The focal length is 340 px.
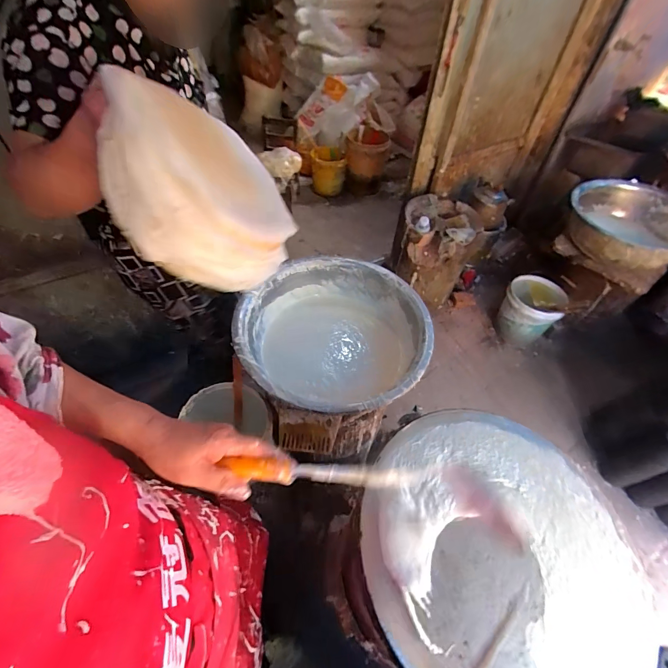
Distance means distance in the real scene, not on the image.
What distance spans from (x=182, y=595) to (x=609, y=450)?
1.62 m

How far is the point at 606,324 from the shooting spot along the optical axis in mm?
1930

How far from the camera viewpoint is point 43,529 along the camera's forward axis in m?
0.19

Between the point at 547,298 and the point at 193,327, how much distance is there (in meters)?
1.64

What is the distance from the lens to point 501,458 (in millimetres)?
523

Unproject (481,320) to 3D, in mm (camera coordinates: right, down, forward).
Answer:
(796, -72, 1834)

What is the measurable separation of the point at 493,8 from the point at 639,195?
1026 millimetres

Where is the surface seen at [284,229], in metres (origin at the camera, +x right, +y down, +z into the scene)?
(-0.088, -0.186, 0.608)

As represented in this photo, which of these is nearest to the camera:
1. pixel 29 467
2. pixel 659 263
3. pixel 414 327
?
pixel 29 467

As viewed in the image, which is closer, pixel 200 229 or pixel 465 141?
pixel 200 229

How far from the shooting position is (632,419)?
124.2 cm

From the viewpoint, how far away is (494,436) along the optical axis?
1.794 ft

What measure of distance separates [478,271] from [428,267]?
540 millimetres

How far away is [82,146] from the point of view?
55.9cm

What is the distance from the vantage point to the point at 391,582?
41.7 cm

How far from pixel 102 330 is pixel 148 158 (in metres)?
1.18

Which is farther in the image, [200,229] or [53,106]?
[53,106]

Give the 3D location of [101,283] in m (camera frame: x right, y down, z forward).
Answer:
(-0.836, -0.181, 1.223)

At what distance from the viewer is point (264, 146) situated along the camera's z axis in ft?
7.68

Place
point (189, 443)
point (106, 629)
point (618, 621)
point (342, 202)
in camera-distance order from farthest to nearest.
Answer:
1. point (342, 202)
2. point (618, 621)
3. point (189, 443)
4. point (106, 629)

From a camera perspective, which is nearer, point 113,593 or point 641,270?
point 113,593

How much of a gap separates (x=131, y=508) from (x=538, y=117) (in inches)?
99.75

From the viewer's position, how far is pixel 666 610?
44.13 inches
